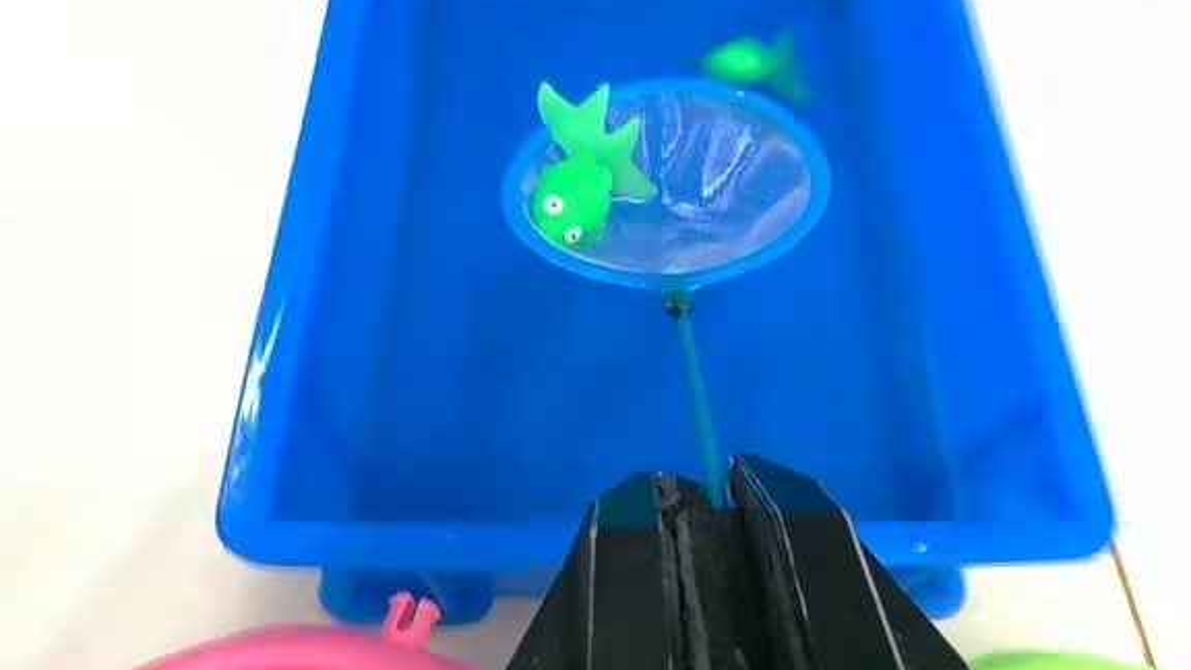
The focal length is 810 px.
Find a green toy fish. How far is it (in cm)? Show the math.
Location: (575, 185)
Endpoints: (593, 239), (598, 90)
Size in pixels = sqrt((598 - 593)^2 + (239 - 90)^2) = 149 px
True size: about 3.8 cm
Distance = focal length * true size / size in pixels = 810 * 3.8 / 149 = 20.7 cm
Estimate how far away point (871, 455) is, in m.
0.25
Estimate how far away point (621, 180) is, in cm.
20.0
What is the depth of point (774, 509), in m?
0.07
